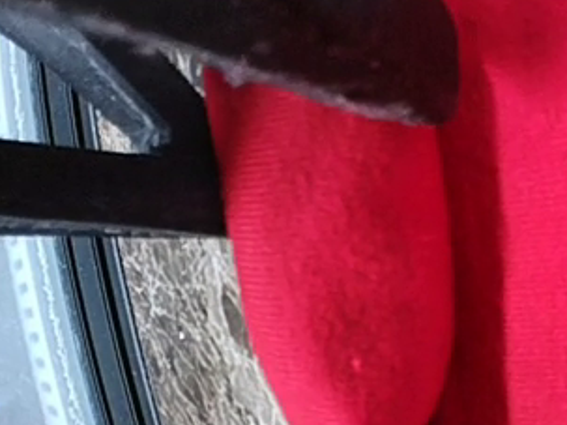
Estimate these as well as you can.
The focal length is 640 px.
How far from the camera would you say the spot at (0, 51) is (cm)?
25.5 cm
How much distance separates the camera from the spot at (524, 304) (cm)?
7.3 cm
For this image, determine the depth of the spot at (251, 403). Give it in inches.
5.4 in
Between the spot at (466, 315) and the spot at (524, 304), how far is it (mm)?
9 mm
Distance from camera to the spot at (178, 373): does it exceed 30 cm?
no
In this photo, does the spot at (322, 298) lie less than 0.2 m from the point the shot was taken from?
yes
